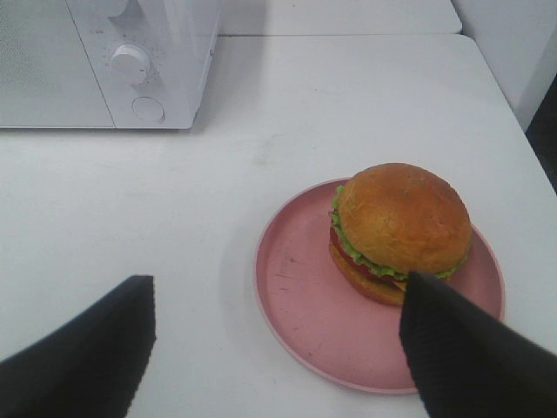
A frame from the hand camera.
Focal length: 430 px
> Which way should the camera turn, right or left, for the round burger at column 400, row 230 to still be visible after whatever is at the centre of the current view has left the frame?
right
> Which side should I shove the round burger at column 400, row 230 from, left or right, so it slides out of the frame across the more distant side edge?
right
